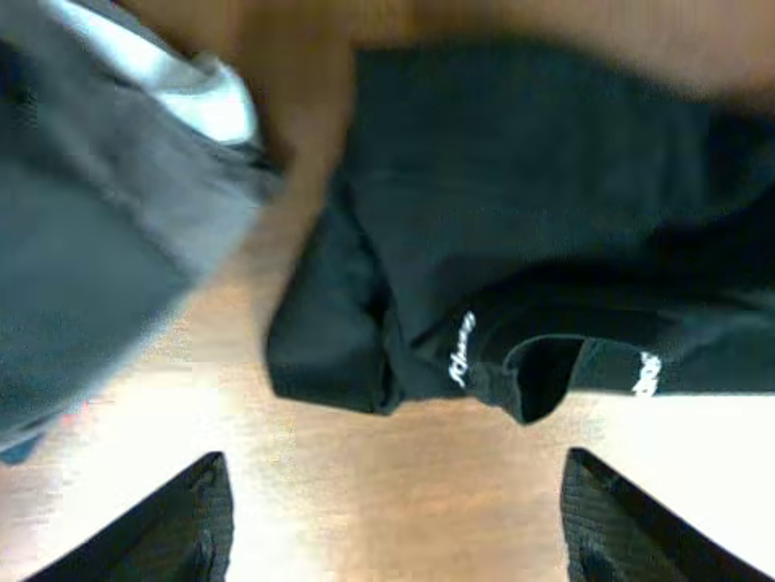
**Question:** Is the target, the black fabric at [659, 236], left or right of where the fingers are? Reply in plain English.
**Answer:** Right!

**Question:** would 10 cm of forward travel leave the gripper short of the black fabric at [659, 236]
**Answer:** Yes

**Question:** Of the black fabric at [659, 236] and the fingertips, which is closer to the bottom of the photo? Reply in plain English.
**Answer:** The fingertips are nearer the bottom of the photo than the black fabric at [659, 236].

